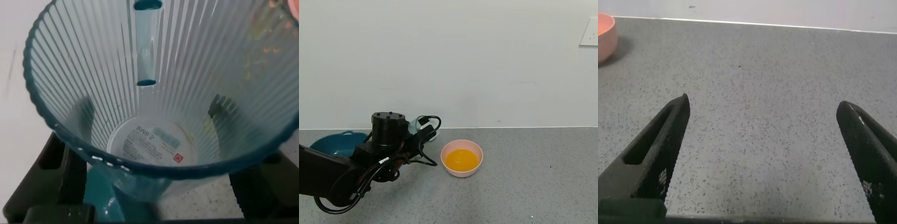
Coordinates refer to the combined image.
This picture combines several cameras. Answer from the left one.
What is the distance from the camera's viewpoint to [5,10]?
0.25 metres

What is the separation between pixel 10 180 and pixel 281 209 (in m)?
0.53

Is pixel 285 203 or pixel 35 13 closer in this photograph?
pixel 285 203

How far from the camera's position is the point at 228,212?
24.8 centimetres

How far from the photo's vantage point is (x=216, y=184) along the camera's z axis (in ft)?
0.86

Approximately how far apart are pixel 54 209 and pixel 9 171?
0.47 metres

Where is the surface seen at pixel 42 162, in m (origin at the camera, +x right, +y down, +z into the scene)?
(-0.042, 0.020, 0.076)

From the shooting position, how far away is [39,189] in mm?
66

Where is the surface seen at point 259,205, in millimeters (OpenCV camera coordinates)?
(41, 35, 78)

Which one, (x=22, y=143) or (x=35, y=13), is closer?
(x=35, y=13)

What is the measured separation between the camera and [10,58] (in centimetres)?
28.8

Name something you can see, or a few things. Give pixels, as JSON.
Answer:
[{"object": "cup", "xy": [171, 68]}]

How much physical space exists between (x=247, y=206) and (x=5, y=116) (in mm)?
403

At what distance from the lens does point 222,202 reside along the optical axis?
0.26 m

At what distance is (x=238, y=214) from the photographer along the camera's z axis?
238mm

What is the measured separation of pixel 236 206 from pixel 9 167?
0.44 metres

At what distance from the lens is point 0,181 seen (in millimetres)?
428
